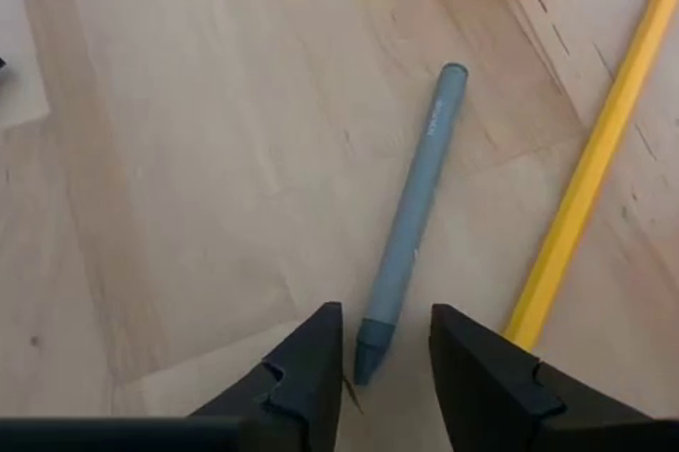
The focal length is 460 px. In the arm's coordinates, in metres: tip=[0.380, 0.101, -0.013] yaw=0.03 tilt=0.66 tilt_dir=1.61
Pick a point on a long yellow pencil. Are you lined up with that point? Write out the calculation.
Long yellow pencil: pixel (593, 170)
Where the gripper would land if lowered straight down: (393, 322)
Offset right in the picture ≈ 0.053 m
Offset up in the picture ≈ 0.039 m
Picture right, in the arm's axes = (cos(yaw), sin(yaw)) = (cos(0.03), sin(0.03)) = (1.000, 0.030)
Picture up, in the arm's axes = (-sin(yaw), cos(yaw)) = (-0.030, 1.000)
Move = offset right * picture right + offset up * picture up = 0.053 * (1.000, 0.030) + 0.039 * (-0.030, 1.000) = (0.052, 0.041) m
Target = tip + move = (0.380, 0.101) + (0.052, 0.041) = (0.432, 0.142) m
Length of the move = sqrt(0.052^2 + 0.041^2) = 0.066 m
Lined up (within 0.02 m)? 0.066 >= 0.02, so no
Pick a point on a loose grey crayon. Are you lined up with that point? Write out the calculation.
Loose grey crayon: pixel (410, 211)
Where the gripper would land if lowered straight down: (393, 322)
Offset right in the picture ≈ 0.005 m
Offset up in the picture ≈ 0.028 m
Picture right, in the arm's axes = (cos(yaw), sin(yaw)) = (cos(0.03), sin(0.03)) = (1.000, 0.030)
Picture up, in the arm's axes = (-sin(yaw), cos(yaw)) = (-0.030, 1.000)
Move = offset right * picture right + offset up * picture up = 0.005 * (1.000, 0.030) + 0.028 * (-0.030, 1.000) = (0.004, 0.028) m
Target = tip + move = (0.380, 0.101) + (0.004, 0.028) = (0.384, 0.129) m
Length of the move = sqrt(0.004^2 + 0.028^2) = 0.028 m
Lined up (within 0.02 m)? 0.028 >= 0.02, so no
